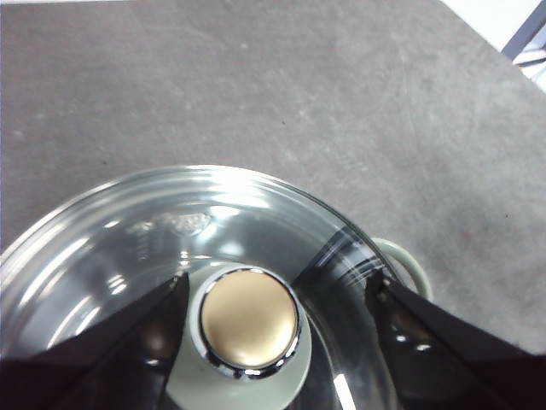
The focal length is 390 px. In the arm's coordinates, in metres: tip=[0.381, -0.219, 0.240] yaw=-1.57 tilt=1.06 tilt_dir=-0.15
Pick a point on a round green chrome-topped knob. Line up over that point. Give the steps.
Round green chrome-topped knob: pixel (249, 319)
Where the gripper would land: (261, 317)
Error right in the image ≈ -0.005 m
Error up in the image ≈ -0.001 m
Image right, in the arm's axes = (cos(yaw), sin(yaw)) = (cos(-1.57), sin(-1.57)) = (0.001, -1.000)
Image up, in the arm's axes = (-sin(yaw), cos(yaw)) = (1.000, 0.001)
Move = error right × image right + error up × image up = -0.005 × (0.001, -1.000) + (-0.001) × (1.000, 0.001) = (-0.001, 0.005) m
Goal = tip + move = (0.381, -0.219) + (-0.001, 0.005) = (0.380, -0.214) m
Length of the move = √((-0.001)² + 0.005²) = 0.005 m
Lined up before moving (within 0.02 m)? 0.005 < 0.02, so yes
